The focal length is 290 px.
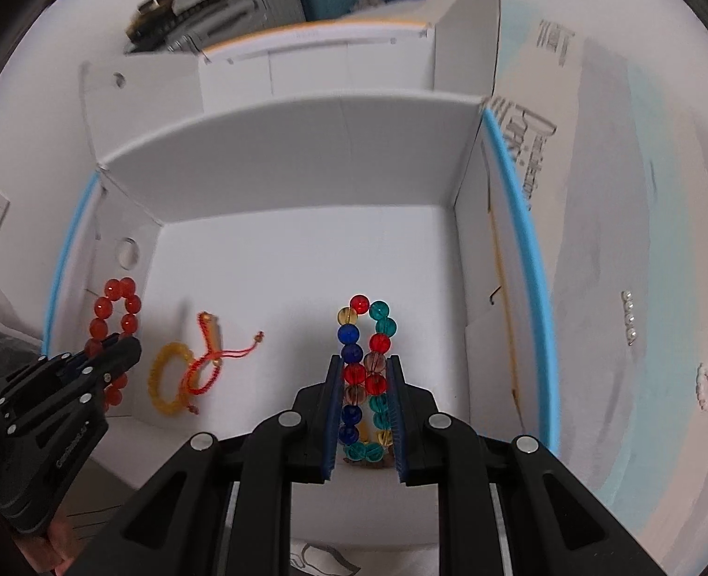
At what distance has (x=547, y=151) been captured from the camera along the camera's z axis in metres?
0.27

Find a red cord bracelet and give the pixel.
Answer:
(211, 360)

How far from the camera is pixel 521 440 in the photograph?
0.06 meters

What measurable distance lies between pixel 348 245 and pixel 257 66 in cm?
31.3

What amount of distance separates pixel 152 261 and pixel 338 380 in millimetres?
289

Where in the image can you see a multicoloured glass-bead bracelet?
(381, 313)

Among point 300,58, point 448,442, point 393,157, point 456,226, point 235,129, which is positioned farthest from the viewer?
point 300,58

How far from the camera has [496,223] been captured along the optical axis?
145 millimetres

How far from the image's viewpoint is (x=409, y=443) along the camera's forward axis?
0.07 metres

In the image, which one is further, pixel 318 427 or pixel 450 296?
pixel 450 296

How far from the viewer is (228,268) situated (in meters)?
0.25

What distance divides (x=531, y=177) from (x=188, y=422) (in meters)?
0.43

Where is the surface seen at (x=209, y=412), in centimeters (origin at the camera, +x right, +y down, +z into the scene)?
(-12.7, 10.7, 21.1)

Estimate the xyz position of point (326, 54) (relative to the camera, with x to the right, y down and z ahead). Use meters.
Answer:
(-0.042, -0.315, 0.294)

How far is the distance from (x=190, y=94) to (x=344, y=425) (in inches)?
17.76

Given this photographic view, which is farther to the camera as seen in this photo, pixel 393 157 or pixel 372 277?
pixel 372 277

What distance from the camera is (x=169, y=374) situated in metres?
0.23

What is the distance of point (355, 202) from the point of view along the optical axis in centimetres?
25.6

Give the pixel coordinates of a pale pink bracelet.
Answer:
[705, 388]

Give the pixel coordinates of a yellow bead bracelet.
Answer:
[167,378]

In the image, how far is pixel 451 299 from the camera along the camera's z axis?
0.22 meters
